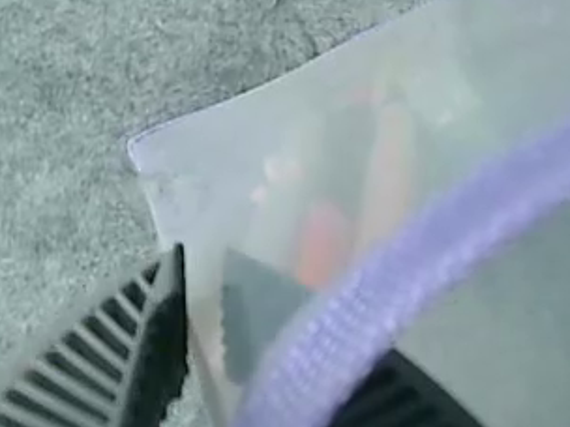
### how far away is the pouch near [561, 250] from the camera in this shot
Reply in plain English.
Roughly 265 millimeters.

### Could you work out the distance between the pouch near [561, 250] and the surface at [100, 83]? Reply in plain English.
My estimate is 168 millimeters.

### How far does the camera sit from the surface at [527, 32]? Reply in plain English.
It's 259 millimeters away.

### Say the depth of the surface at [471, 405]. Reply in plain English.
About 263 millimeters from the camera.

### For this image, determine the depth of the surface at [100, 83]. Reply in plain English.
Somewhere near 306 millimeters.

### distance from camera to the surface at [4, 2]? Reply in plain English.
It's roughly 320 millimeters from the lens.

